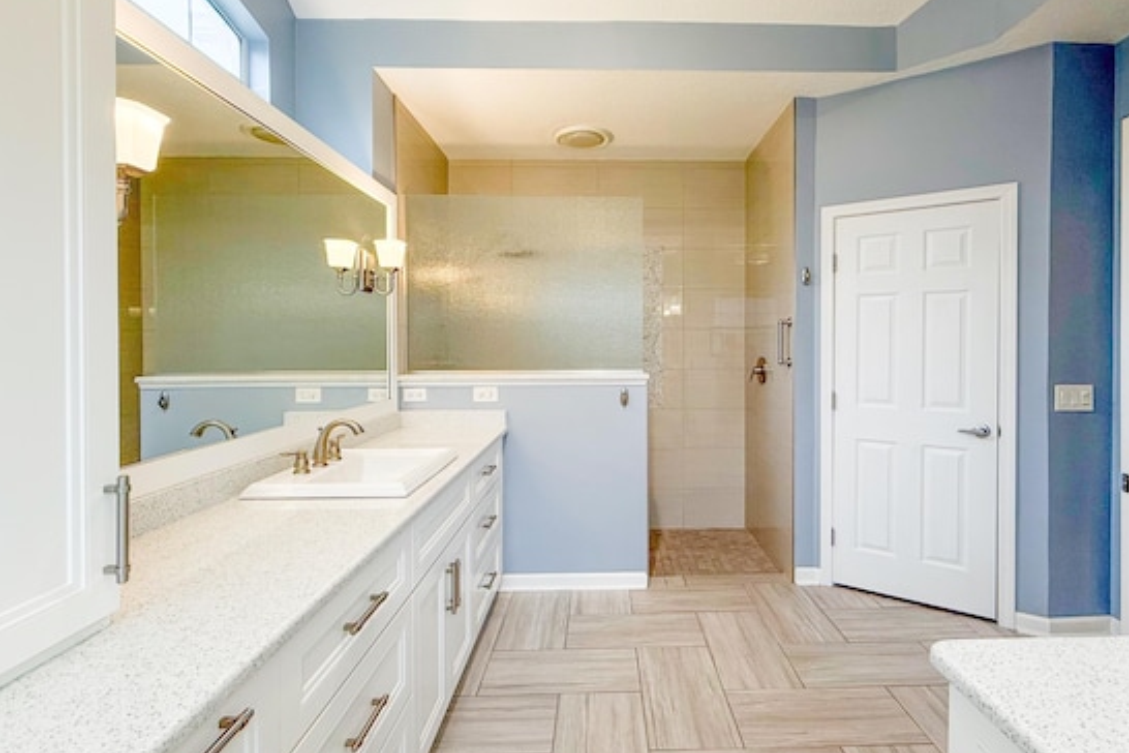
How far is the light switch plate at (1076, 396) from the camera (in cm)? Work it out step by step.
Edge pixels: (1053, 398), (1094, 398)
True span ≈ 18.1 cm
Span in the image = 1094 - 1053 = 41 px
Focal length ≈ 550 px
Depth = focal length × true span / span in the image = 550 × 18.1 / 41 = 242.8 cm
